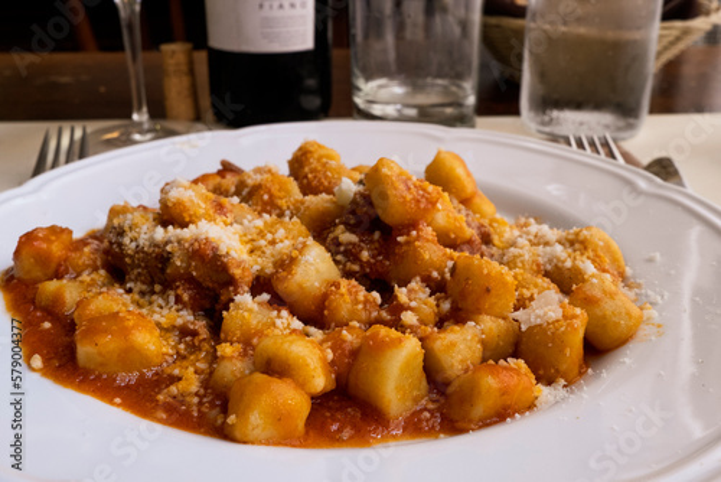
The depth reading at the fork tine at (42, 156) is 75.9cm.
